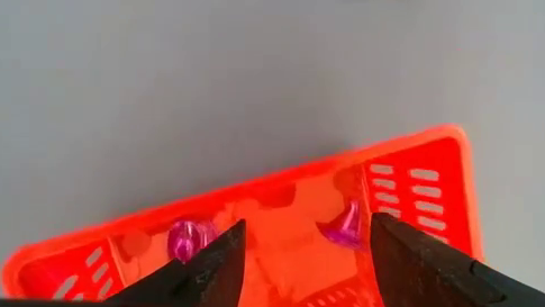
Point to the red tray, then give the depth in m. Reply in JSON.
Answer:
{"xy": [274, 254], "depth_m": 0.172}

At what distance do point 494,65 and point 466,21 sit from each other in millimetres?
29

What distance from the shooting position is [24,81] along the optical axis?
141 millimetres

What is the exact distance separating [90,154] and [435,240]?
13.3cm

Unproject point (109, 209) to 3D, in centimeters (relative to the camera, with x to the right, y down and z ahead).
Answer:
(-7.0, 2.4, 15.3)

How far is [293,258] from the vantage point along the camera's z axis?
0.574 feet

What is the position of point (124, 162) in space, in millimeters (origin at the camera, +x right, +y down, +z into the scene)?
(-63, 4, 153)

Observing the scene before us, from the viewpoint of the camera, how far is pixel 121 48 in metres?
0.15

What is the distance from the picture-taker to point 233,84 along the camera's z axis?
0.16 meters

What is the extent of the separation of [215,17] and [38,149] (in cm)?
9.1

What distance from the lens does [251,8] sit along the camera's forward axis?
0.16 m

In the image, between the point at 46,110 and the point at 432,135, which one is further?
the point at 46,110

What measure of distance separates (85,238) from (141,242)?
60 millimetres

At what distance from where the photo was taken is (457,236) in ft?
0.45

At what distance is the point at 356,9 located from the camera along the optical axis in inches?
6.86

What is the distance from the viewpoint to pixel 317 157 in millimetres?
176

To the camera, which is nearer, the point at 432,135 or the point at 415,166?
the point at 432,135

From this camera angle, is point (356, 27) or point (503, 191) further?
point (503, 191)
